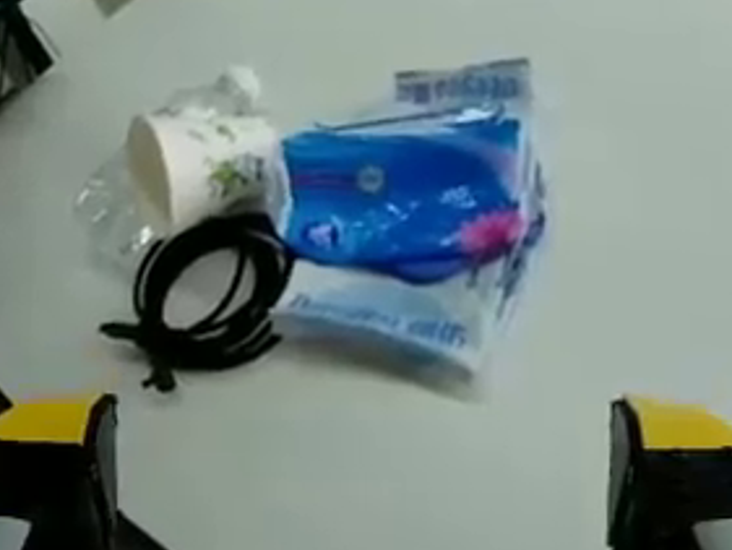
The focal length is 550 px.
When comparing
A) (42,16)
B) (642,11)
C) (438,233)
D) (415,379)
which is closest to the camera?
(415,379)

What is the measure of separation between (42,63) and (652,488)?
94.0 cm

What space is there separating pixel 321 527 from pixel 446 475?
5.9 cm

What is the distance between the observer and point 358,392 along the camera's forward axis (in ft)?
0.861

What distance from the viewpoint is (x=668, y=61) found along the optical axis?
13.25 inches

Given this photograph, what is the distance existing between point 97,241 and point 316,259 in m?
0.199

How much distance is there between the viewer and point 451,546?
208mm

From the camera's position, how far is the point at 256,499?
241 millimetres

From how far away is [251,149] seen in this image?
32.1 centimetres

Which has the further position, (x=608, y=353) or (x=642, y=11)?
(x=642, y=11)

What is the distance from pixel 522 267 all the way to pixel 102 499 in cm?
22.4

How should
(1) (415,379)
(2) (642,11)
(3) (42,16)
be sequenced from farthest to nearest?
1. (3) (42,16)
2. (2) (642,11)
3. (1) (415,379)

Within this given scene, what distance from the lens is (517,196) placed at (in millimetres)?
275

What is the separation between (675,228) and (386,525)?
0.207 meters

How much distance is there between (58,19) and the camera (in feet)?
5.663

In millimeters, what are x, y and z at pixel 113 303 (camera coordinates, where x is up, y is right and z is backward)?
(-25, -166, -340)

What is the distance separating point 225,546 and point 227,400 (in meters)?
0.079

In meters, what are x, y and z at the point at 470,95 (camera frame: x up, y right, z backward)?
(0.116, 0.069, -0.342)

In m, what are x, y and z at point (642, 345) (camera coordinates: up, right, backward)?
(-0.038, 0.128, -0.234)

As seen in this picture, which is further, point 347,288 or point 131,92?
point 131,92

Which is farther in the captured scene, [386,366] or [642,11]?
[642,11]

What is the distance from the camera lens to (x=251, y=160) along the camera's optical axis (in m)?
0.321

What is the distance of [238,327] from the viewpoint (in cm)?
28.9
